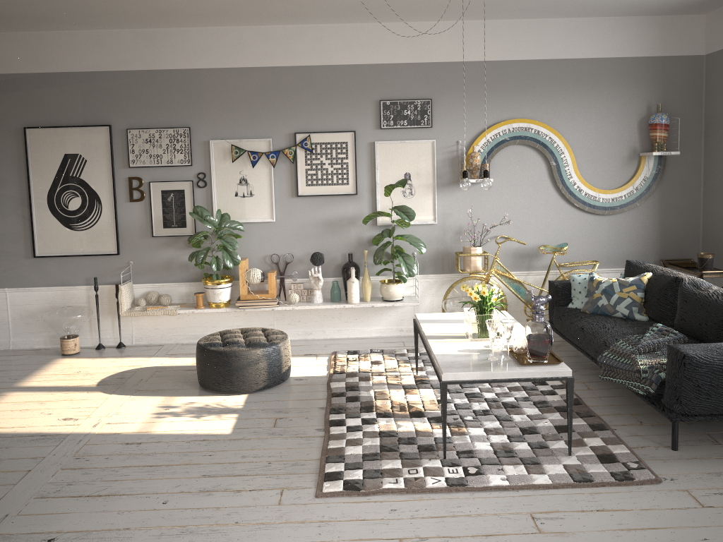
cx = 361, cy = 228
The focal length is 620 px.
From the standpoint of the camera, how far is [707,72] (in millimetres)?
5911

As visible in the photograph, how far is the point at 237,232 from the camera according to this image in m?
6.02

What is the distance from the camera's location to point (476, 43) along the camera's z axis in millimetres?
5897

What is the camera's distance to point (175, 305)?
19.2 feet

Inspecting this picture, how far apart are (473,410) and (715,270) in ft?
9.51

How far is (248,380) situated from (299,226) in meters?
1.85

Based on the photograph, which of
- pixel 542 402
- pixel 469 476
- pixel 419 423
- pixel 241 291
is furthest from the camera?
pixel 241 291

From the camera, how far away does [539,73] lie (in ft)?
19.5

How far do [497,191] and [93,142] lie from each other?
3.87m

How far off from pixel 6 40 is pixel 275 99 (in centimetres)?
255

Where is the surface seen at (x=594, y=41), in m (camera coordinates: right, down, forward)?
(2.20, -1.77, 5.92)

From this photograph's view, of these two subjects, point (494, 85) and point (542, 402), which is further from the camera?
point (494, 85)

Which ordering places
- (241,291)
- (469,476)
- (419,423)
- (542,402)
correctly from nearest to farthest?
(469,476), (419,423), (542,402), (241,291)

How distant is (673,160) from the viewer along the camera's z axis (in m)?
6.03

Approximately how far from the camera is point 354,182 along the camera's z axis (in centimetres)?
597

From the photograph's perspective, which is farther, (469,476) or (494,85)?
(494,85)

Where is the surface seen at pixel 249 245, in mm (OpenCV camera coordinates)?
(-1080, 163, 6027)

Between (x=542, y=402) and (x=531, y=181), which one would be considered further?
(x=531, y=181)

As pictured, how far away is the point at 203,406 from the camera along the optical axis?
4.40m

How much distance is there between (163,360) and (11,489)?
2.25 meters

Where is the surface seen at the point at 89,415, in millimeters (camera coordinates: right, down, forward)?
(-1870, 1285, 4292)

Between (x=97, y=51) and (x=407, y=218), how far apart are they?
3.29m

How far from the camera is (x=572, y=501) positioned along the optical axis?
9.86 ft
